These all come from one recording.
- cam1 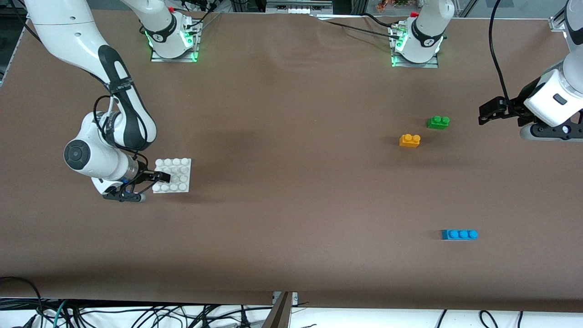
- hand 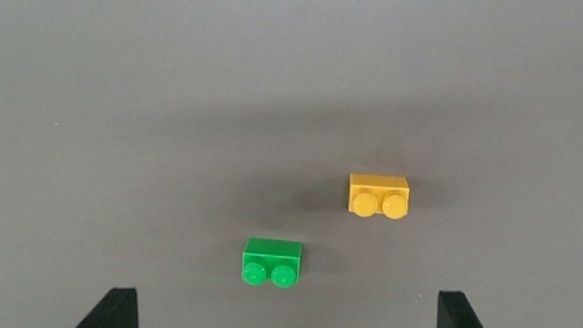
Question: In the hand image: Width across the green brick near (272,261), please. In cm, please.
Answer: 6.4

